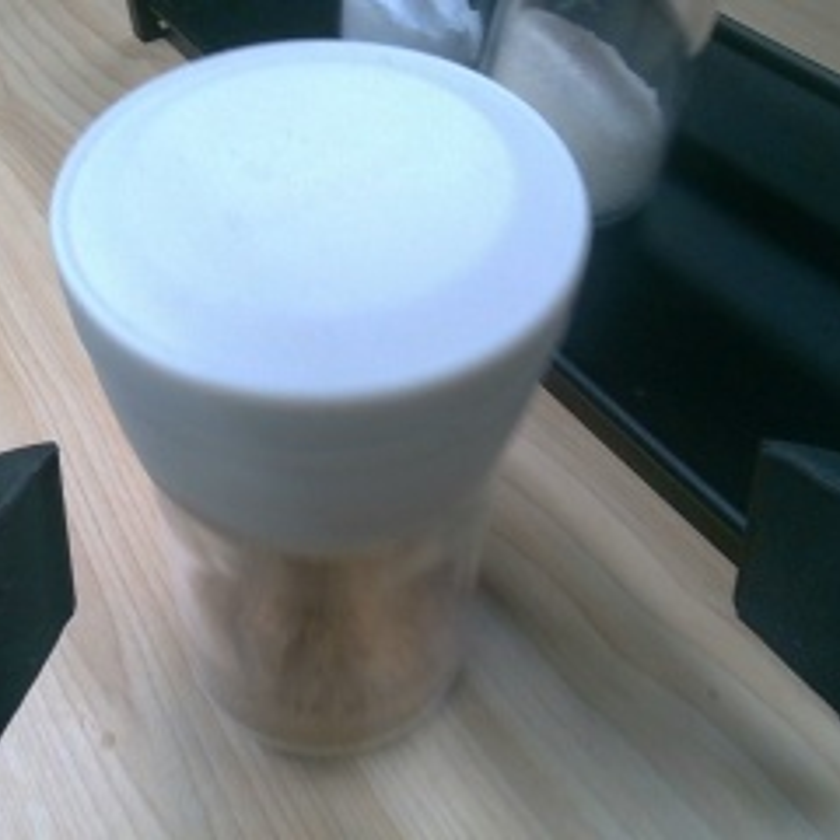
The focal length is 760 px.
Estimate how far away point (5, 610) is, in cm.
7.7
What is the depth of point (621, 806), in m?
0.17
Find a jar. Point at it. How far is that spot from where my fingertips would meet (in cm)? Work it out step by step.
Where the fingertips would meet: pixel (388, 465), depth ~ 11.2 cm
Jar: pixel (593, 57), depth ~ 20.6 cm
Ahead = object depth - fingertip depth = 20.6 - 11.2 = 9.4 cm
Right of the fingertips ~ 6.3 cm
Down from the fingertips ~ -10.5 cm
Total distance = sqrt(ahead**2 + right**2 + down**2) = sqrt(9.4**2 + 6.3**2 + (-10.5)**2) = 15.4 cm
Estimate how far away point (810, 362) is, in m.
0.23
